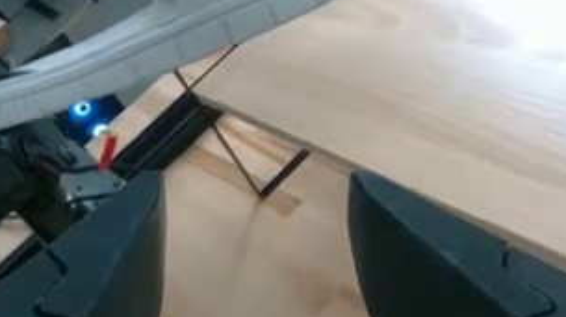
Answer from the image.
which is nearer, the plank seen at column 552, row 115 or the pale slide seen at column 179, row 4 Answer: pale slide
How far do you reckon the plank seen at column 552, row 115 is from the point at column 533, row 167? Use inches. Answer: 1.5
How do the point at column 141, row 306 and the point at column 225, row 201 compare, which is closer to the camera? Answer: point at column 141, row 306
Estimate how far from the lens the point at column 409, row 206 is. Use inches. Answer: 3.7
How far from the camera would you say the point at column 386, row 262 is? Use inches. Answer: 3.7
In this photo, does the point at column 247, row 245 lie less than 40 inches from the point the shot was taken from? Answer yes or no. Answer: yes
